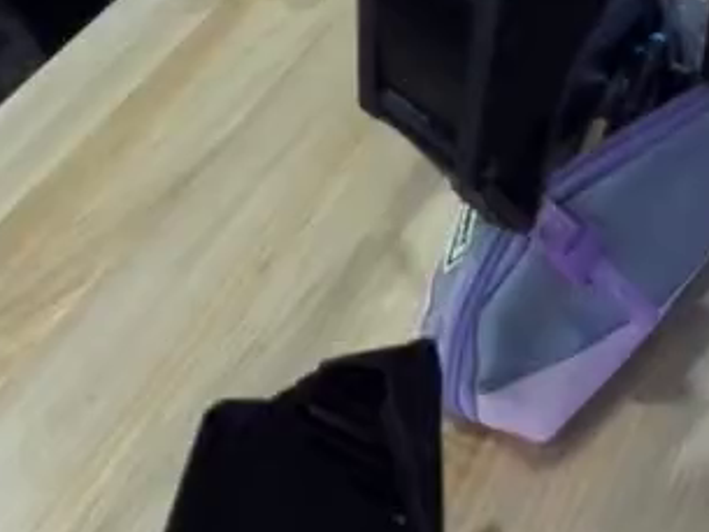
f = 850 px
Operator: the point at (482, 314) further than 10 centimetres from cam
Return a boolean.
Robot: True
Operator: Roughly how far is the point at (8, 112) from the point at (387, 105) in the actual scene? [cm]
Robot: About 43.3 centimetres.
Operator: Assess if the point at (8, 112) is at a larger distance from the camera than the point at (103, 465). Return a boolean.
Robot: True
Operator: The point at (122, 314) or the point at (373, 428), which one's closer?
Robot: The point at (373, 428).
